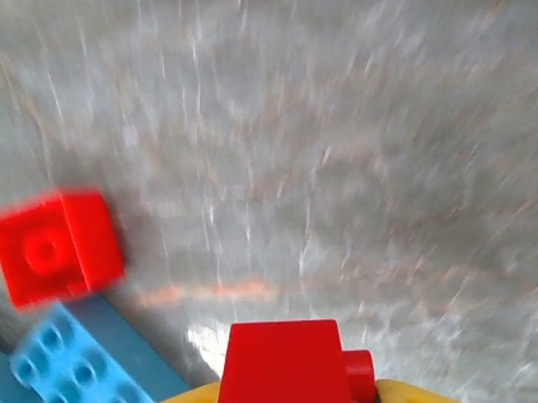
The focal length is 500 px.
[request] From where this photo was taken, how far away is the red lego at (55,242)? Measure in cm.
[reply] ~15.8 cm
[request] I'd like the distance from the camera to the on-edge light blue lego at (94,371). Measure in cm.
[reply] ~15.7 cm
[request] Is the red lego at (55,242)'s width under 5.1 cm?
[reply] yes
